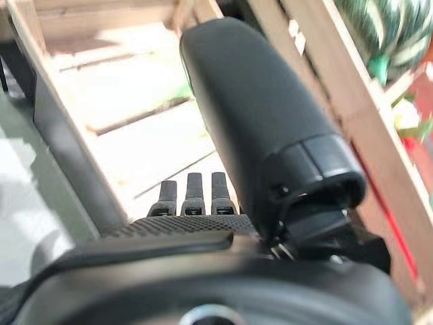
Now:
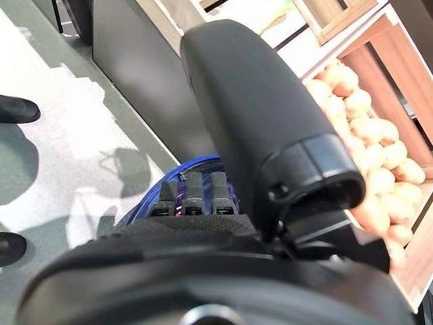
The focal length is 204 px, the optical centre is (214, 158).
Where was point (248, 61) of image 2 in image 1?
moved
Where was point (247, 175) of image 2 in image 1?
on the gripper
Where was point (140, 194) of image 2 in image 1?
hidden
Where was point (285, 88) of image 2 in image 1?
on the gripper
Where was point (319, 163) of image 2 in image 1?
on the gripper
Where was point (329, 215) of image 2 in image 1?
on the gripper
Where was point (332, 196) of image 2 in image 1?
on the gripper
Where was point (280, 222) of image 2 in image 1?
on the gripper
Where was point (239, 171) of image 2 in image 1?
on the gripper
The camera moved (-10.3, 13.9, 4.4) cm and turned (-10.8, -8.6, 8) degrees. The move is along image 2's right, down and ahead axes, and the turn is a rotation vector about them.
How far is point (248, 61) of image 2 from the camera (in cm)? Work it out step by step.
Match in image 1: it moved, so can't triangulate
Depth by eye ≈ 7.0 cm
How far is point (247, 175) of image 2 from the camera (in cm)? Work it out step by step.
Match in image 1: it moves with the camera, so can't triangulate
Depth by eye ≈ 5.9 cm
